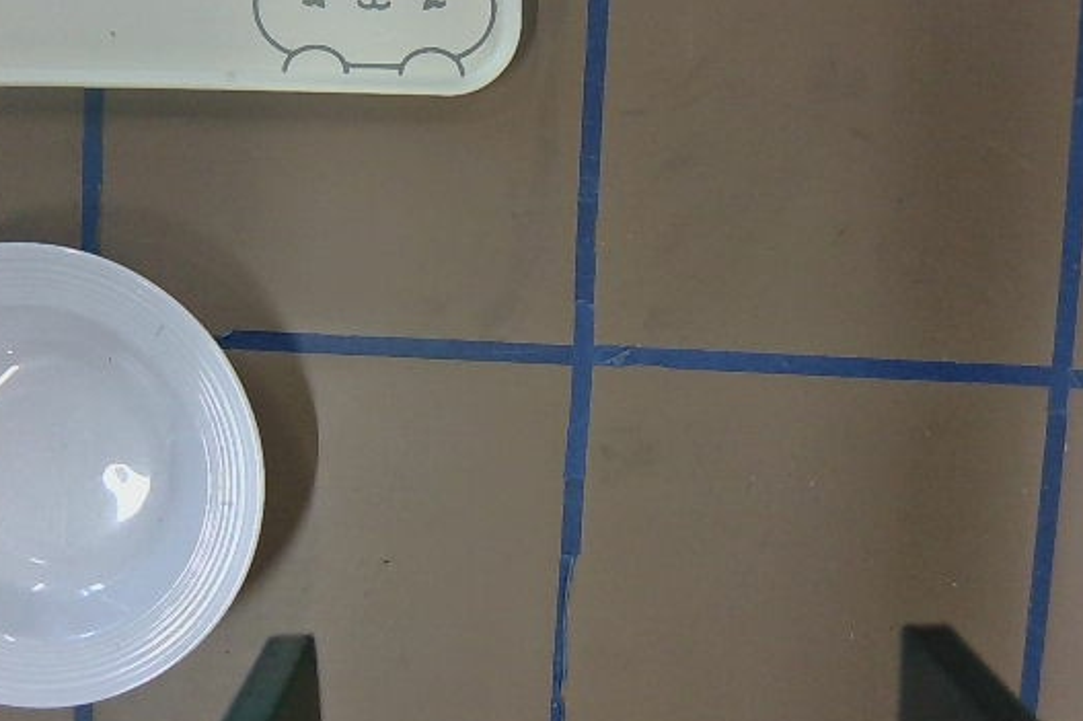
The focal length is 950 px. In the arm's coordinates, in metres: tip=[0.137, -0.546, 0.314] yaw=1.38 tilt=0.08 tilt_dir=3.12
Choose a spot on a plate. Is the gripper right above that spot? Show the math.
Plate: pixel (68, 457)
Going straight down, the gripper lands at: (568, 414)
Offset right in the image: about -0.251 m
Offset up in the image: about -0.016 m
Image right, in the arm's axes = (cos(yaw), sin(yaw)) = (cos(1.38), sin(1.38)) = (0.190, 0.982)
Image up, in the arm's axes = (-sin(yaw), cos(yaw)) = (-0.982, 0.190)
Move = offset right * image right + offset up * image up = -0.251 * (0.190, 0.982) + (-0.016) * (-0.982, 0.190) = (-0.032, -0.250) m
New position = tip + move = (0.137, -0.546) + (-0.032, -0.250) = (0.105, -0.796) m
Distance to move = sqrt((-0.032)^2 + (-0.250)^2) = 0.252 m
Lined up (within 0.02 m)? 0.252 >= 0.02, so no
